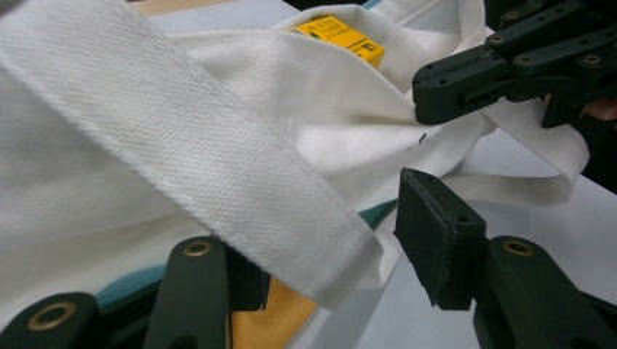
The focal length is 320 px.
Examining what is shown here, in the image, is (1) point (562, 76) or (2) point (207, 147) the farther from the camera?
(1) point (562, 76)

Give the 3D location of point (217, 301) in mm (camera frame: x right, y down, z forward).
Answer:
(-16, 22, 55)

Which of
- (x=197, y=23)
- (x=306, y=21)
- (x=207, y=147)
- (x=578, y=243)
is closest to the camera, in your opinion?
(x=207, y=147)

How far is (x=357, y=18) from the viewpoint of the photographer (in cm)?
18.6

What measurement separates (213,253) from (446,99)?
4.81 inches

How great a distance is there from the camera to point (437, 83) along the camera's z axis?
140 millimetres

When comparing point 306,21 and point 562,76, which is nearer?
point 562,76

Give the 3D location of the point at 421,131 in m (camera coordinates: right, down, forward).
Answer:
(0.054, -0.021, 0.151)

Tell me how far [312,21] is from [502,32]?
9.3cm

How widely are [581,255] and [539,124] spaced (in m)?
0.17

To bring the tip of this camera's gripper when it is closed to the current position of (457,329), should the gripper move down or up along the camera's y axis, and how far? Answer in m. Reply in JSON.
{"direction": "down", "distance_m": 0.090}

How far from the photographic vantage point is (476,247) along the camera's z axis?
0.227 feet

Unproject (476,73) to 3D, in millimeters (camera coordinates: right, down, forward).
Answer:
(72, -44, 135)

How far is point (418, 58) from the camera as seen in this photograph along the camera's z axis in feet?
0.73

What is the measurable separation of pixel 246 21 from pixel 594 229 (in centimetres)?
42.8

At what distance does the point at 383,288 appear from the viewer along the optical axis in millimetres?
201

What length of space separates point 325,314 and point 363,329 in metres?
0.02

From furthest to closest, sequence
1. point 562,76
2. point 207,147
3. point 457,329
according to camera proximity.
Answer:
point 457,329
point 562,76
point 207,147

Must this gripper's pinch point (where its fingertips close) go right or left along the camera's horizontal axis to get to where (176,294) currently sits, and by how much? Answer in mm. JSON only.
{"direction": "left", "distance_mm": 33}

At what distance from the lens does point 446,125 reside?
17.0cm

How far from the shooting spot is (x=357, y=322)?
185 mm

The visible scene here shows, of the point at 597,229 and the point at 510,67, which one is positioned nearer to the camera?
the point at 510,67

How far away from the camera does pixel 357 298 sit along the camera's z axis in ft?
0.64

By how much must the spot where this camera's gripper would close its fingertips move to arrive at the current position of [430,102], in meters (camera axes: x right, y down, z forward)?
(0.046, -0.040, 0.030)

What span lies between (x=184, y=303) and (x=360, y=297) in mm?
159

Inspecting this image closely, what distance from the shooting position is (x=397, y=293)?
0.20m

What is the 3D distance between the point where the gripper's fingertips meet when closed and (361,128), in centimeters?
3.9
